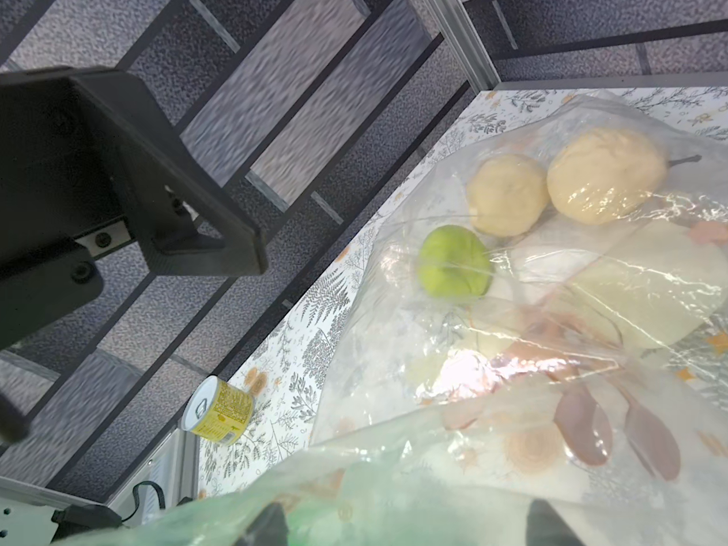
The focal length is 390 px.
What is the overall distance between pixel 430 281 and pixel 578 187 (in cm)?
14.1

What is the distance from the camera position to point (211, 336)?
698 mm

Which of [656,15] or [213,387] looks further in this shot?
[213,387]

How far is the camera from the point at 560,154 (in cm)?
32.2

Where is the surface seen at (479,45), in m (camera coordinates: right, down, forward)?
(0.196, -0.350, 0.655)

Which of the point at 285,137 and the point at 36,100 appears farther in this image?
the point at 285,137

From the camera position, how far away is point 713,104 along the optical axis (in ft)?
1.04

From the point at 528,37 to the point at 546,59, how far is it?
39mm

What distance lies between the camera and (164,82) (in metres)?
0.57

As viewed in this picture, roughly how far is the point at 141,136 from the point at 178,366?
2.143 ft

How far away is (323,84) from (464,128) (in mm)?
228

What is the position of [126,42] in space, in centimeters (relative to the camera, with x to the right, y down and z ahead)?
(-29.6, -26.9, 54.2)

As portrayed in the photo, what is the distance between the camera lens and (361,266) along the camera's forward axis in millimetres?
588

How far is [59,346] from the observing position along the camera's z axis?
0.63m

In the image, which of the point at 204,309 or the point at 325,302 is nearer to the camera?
the point at 325,302

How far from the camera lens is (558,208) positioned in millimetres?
317

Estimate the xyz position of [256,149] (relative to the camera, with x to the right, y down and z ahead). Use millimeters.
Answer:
(-161, -175, 627)

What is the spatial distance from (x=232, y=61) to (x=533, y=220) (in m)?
0.47

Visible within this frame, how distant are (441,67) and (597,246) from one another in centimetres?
50.3

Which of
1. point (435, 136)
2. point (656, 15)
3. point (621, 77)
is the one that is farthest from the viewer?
point (435, 136)

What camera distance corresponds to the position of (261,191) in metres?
0.65

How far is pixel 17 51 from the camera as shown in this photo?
51.5 cm

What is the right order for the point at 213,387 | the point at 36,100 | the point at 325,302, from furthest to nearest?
the point at 325,302, the point at 213,387, the point at 36,100
